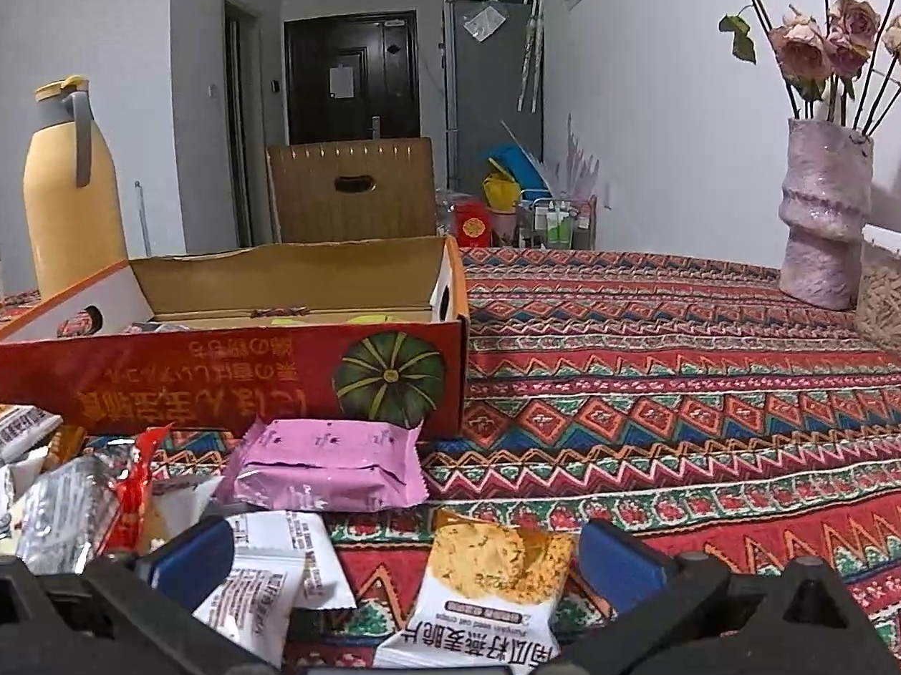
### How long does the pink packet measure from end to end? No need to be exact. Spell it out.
Nine centimetres.

